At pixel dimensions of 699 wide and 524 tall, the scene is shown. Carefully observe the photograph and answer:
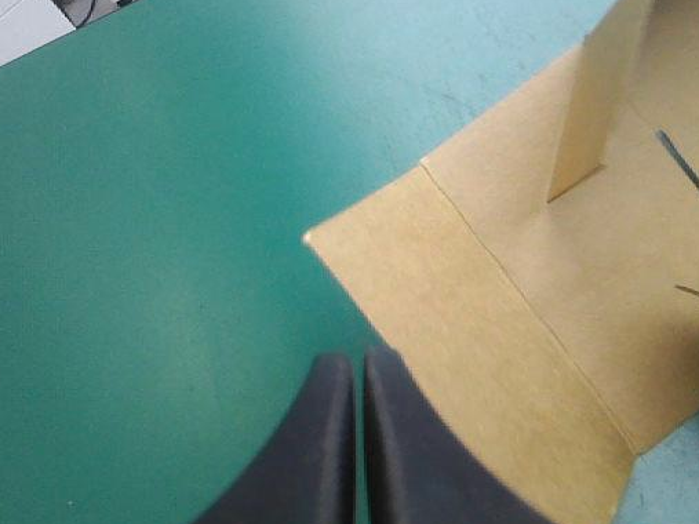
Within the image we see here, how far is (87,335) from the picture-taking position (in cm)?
45.2

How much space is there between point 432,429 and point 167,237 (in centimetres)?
40.4

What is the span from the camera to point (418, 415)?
9.4cm

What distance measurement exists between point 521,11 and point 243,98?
0.21 meters

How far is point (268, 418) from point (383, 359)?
0.30 metres

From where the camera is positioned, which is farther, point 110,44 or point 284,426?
point 110,44

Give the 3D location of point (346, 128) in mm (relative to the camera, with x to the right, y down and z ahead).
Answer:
(-2, -92, 467)

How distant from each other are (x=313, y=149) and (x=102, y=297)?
6.84 inches

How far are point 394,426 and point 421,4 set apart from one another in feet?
1.52

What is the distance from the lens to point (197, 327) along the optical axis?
1.417 ft

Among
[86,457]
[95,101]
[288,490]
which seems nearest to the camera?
[288,490]

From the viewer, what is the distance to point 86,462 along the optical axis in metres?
0.41

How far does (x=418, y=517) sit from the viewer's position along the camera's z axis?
2.79 inches

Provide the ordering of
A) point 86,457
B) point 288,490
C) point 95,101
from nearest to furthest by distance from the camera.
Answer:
point 288,490, point 86,457, point 95,101

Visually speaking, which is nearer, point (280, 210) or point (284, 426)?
point (284, 426)

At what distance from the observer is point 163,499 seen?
39.1 centimetres

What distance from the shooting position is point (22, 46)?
127.5 centimetres

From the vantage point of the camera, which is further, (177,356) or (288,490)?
(177,356)

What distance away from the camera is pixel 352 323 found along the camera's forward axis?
0.40 m

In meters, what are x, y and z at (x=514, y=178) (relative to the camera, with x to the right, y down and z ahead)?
(0.073, -0.037, 0.298)

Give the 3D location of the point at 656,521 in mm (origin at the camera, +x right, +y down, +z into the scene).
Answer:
(140, 118, 323)

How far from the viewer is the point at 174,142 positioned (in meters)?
0.51

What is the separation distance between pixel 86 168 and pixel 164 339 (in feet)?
0.55
